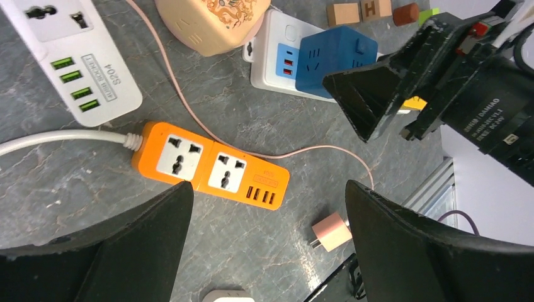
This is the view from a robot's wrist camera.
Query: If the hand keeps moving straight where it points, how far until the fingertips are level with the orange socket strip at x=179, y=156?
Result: Around 6.9 cm to go.
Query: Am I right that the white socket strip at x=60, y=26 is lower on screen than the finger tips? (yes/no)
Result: No.
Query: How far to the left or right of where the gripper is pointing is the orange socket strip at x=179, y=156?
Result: Around 7.9 cm left.
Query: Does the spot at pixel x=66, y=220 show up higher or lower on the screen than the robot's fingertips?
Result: The spot at pixel x=66, y=220 is lower in the shot.
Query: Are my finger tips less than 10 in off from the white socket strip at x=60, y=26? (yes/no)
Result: Yes
